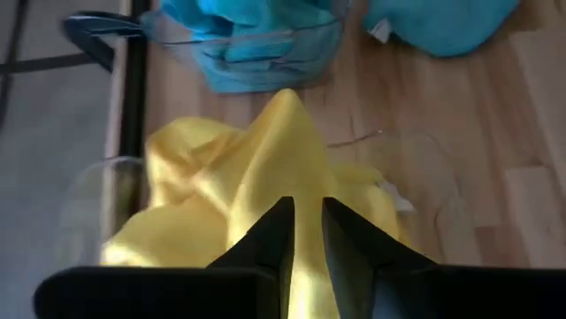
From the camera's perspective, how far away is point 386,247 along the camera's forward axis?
0.219 feet

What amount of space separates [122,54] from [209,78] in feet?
0.43

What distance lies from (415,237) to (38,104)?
185.4cm

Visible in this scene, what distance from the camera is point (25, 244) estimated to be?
49.79 inches

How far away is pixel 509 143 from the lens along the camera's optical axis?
273mm

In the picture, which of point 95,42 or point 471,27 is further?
point 95,42

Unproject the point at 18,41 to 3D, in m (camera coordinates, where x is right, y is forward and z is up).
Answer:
(-1.489, 1.586, 0.673)

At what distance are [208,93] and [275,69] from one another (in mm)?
98

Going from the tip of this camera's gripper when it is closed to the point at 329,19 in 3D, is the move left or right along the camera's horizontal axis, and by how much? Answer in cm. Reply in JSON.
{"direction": "right", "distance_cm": 3.0}

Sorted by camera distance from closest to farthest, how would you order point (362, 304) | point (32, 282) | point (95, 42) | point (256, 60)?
1. point (362, 304)
2. point (256, 60)
3. point (95, 42)
4. point (32, 282)

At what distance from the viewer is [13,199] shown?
4.360ft

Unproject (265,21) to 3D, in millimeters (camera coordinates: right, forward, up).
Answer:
(-16, 234, 115)

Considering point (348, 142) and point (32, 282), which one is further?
point (32, 282)

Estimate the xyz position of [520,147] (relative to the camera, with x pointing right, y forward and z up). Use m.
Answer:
(0.225, 0.270, 0.014)

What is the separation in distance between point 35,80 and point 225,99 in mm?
1741

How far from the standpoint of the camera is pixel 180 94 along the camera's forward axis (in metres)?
0.33

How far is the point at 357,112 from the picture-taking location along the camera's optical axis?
11.83 inches

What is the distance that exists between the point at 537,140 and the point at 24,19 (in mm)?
2332

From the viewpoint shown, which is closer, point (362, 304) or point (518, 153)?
point (362, 304)

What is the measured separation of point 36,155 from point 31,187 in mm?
156

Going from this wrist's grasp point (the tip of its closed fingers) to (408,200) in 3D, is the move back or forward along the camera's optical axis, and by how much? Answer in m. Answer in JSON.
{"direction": "forward", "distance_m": 0.163}

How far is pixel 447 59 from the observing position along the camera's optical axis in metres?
0.30

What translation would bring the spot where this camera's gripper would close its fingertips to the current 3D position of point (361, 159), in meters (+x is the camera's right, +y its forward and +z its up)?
(0.067, 0.178, 0.022)

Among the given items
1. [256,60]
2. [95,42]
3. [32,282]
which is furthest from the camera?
[32,282]

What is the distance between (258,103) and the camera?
0.32 m

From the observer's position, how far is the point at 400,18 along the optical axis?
28.8cm

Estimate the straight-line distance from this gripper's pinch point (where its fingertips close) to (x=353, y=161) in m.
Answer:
0.19
